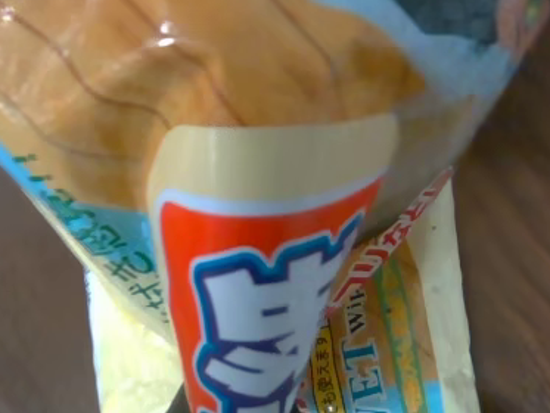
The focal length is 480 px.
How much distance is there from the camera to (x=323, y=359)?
0.124 m

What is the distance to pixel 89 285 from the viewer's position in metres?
0.123

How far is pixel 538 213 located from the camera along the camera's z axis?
12.3 centimetres

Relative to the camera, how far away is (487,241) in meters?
0.123

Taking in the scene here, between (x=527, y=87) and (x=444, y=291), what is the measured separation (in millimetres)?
53

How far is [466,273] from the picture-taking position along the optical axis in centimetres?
12.4

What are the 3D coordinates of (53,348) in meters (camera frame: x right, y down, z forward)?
(-0.060, 0.039, 0.124)

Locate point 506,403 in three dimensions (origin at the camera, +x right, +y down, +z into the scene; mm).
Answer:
(59, 50, 126)

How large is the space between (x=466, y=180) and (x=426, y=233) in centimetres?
1.6

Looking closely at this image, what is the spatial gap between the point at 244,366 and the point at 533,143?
0.324ft

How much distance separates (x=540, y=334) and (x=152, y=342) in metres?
0.098

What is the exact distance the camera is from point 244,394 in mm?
57

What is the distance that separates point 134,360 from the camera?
0.123 metres

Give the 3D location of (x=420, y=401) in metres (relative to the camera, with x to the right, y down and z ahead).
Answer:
(0.037, 0.050, 0.125)

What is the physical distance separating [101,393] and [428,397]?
8.6 centimetres

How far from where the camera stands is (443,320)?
0.406ft

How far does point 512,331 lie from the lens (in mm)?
125

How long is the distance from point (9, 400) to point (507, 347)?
0.133m
